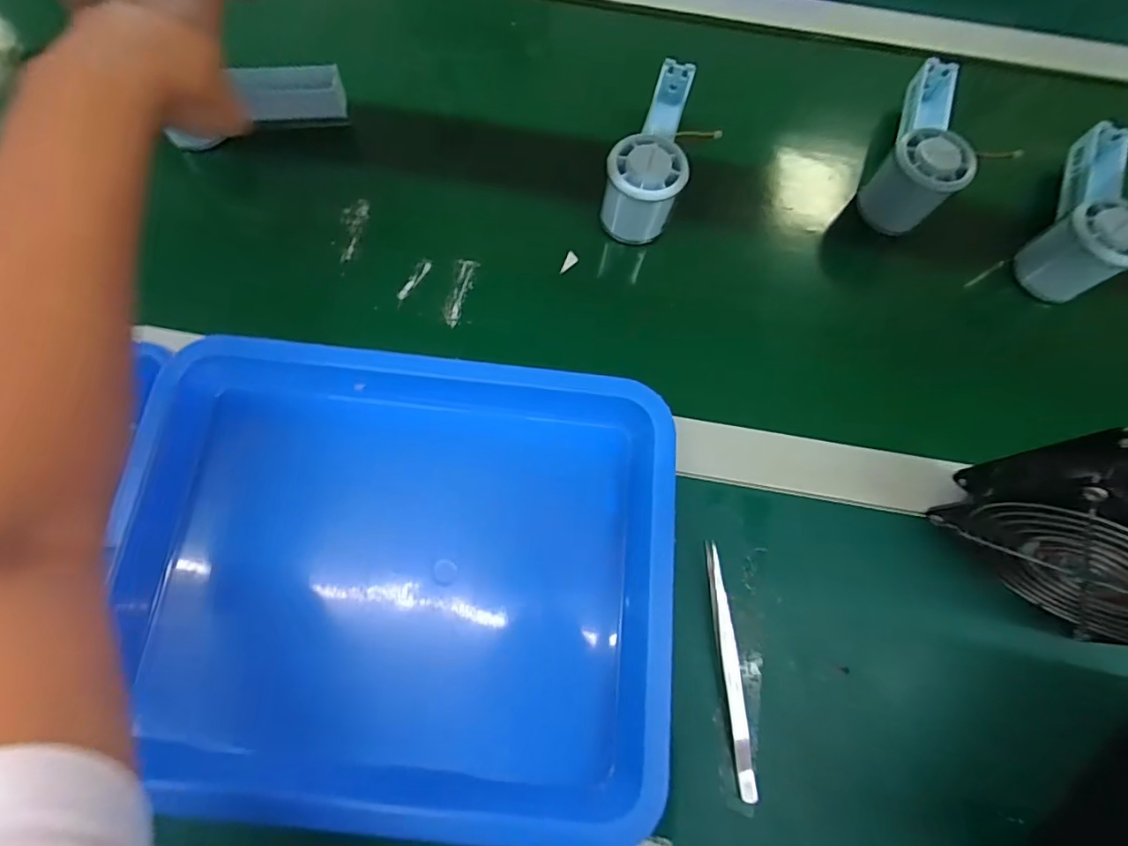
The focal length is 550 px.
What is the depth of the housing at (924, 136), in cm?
44.5
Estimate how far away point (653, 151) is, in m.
0.41
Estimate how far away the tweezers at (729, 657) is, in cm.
33.3
